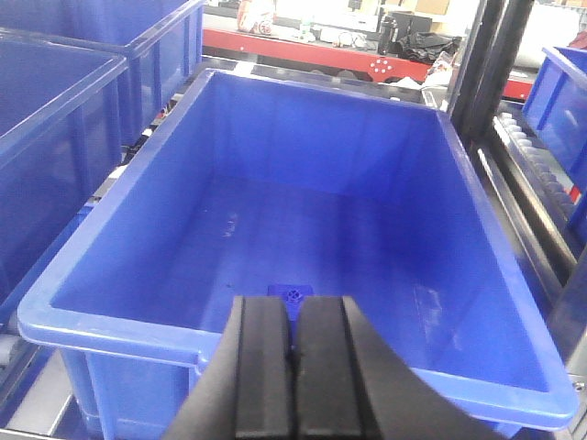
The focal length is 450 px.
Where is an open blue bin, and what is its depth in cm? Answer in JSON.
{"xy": [118, 340], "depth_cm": 27.5}
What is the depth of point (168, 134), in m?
0.487
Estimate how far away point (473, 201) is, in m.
0.460
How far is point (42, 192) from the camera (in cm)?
49.8
